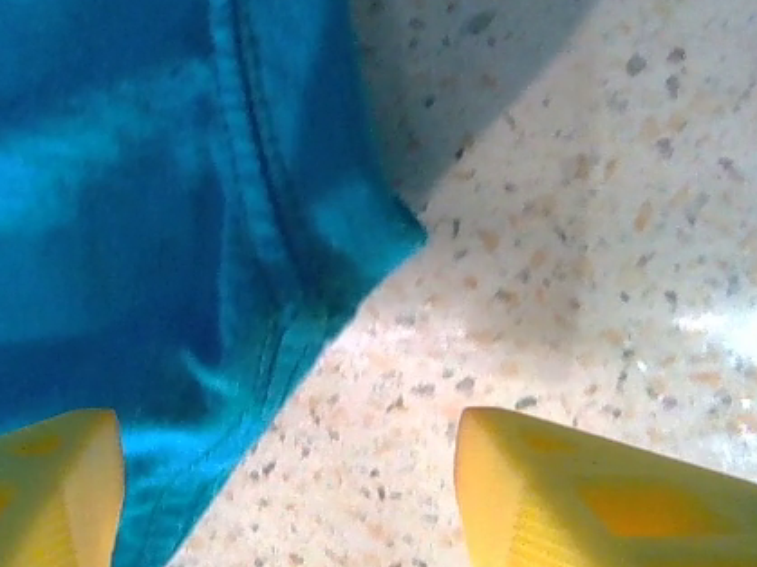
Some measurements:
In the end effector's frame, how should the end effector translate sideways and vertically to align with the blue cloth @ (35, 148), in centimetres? left by 3.8 / up by 2.9
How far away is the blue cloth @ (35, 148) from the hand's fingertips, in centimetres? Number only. 5.7
